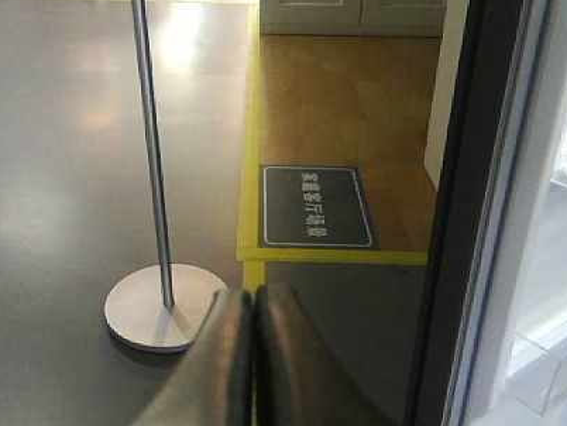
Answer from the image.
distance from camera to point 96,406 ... 1.32 meters
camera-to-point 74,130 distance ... 2.34 meters
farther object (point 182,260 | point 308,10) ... Point 308,10
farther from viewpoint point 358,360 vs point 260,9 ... Point 260,9
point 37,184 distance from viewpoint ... 2.03 meters
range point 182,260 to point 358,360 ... 0.52 meters
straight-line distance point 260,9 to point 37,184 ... 1.80 meters
